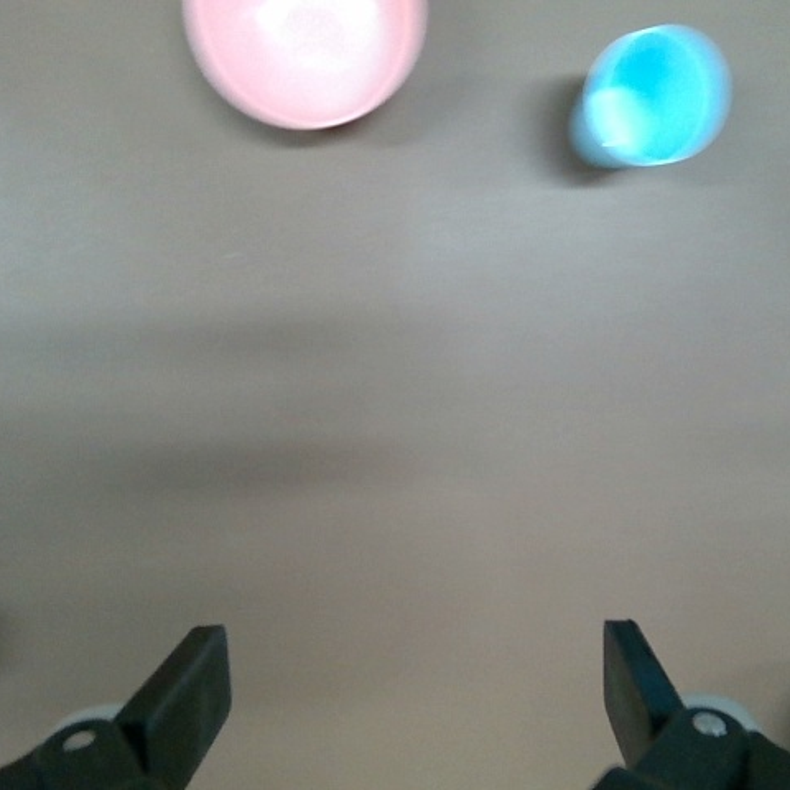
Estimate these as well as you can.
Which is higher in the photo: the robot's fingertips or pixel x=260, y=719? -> The robot's fingertips.
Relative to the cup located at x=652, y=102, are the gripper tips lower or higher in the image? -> Lower.
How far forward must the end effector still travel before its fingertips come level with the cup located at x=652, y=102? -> 298 mm.
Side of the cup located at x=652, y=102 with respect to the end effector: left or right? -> Right.
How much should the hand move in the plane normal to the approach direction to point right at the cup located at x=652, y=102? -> Right: 145 mm, up: 229 mm.
